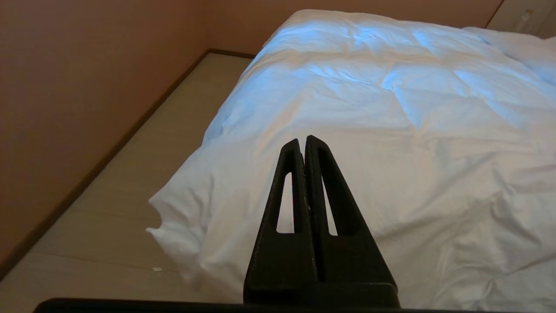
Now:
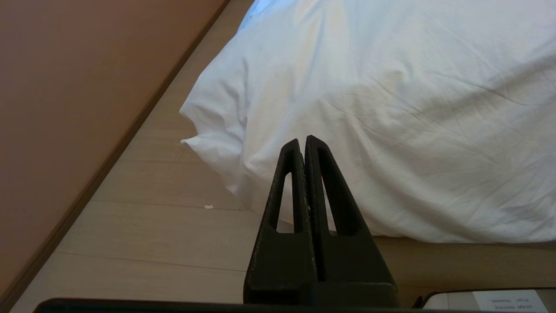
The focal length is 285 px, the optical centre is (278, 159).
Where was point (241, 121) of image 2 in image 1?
[202, 226]
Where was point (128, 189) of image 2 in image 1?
[75, 241]
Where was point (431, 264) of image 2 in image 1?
out of view
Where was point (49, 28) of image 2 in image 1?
[27, 83]
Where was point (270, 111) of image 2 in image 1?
[227, 223]
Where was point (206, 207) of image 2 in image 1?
[154, 269]
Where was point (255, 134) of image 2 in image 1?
[212, 241]
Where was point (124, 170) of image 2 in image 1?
[74, 219]
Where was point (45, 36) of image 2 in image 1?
[21, 90]
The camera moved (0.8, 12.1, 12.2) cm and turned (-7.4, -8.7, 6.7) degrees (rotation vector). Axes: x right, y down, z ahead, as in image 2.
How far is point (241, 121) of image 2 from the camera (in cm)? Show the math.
In image 1: (202, 226)
Lens distortion: small
Corrected for the turn = (202, 226) rotated by (7.4, 8.7, -6.7) degrees = (254, 192)
Shift in y = 192 - 121 = 71 px
Pixels from centre = 192 - 159 = 33 px
Depth = (focal length · move down - pixels from centre · move ahead) / shift = (285 · 12.1 - 33 · 12.2) / 71 = (3448.5 - 402.6) / 71 = 3045.9 / 71 = 42.9 cm
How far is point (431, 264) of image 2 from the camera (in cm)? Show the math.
In image 1: out of view, so can't triangulate
Depth ≈ 72.6 cm
